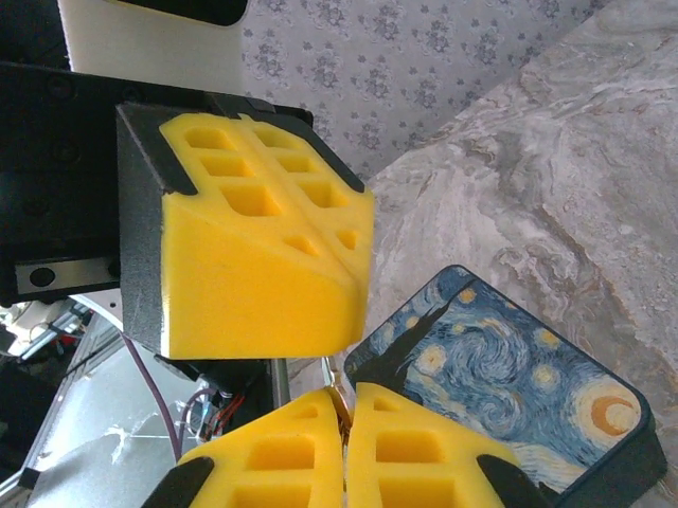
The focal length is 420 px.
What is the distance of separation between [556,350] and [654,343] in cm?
9.8

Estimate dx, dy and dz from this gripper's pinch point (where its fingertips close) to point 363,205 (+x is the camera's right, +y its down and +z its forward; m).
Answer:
(0.004, -0.047, 0.003)

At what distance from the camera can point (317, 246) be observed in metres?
0.077

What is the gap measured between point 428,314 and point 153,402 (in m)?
0.504

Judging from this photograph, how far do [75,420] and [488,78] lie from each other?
952 mm

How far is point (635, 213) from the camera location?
1.166 ft

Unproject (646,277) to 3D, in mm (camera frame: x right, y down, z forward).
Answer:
(235, 18, 314)

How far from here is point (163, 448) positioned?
538 mm

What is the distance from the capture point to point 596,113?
0.462 meters

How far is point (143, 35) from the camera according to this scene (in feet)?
0.365

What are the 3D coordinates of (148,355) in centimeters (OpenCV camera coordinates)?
(-32.4, 17.0, 69.6)

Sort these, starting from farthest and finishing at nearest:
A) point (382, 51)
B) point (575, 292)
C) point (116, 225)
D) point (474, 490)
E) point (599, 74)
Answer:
point (382, 51) > point (599, 74) > point (575, 292) > point (116, 225) > point (474, 490)

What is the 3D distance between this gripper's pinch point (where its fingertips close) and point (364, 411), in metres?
0.016

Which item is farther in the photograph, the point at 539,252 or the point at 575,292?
the point at 539,252

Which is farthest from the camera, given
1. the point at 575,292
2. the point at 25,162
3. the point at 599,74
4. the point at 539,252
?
the point at 599,74

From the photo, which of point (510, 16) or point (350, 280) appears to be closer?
point (350, 280)

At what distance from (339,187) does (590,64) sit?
58.4 cm

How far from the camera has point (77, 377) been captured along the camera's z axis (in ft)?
2.901

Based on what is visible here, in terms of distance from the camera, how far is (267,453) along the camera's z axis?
7.2 cm

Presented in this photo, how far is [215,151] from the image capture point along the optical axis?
0.292ft

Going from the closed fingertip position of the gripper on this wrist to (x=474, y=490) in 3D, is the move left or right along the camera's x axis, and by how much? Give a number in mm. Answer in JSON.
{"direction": "right", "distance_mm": 17}

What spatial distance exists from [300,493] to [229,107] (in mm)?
93

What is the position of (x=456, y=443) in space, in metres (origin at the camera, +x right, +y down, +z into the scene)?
(0.019, 0.031, 0.066)

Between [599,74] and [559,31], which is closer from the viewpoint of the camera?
[599,74]

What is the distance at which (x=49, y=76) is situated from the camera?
9.5cm

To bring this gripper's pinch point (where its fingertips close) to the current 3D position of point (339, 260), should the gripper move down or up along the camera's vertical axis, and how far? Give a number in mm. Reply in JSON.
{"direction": "up", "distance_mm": 34}

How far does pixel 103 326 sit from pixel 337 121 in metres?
0.760
